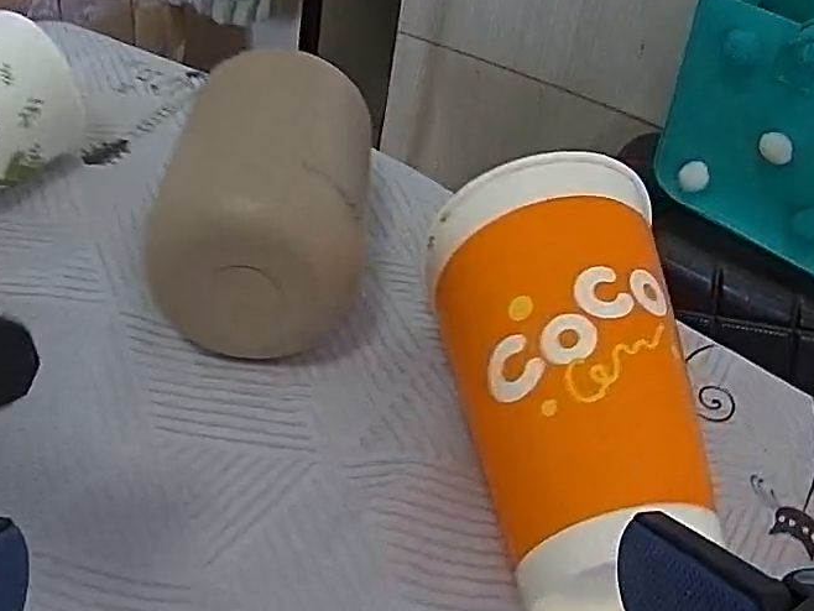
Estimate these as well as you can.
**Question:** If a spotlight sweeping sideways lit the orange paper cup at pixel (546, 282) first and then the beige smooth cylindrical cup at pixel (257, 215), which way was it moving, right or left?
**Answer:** Left.

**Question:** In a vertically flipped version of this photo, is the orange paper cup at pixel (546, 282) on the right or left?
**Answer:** Right.

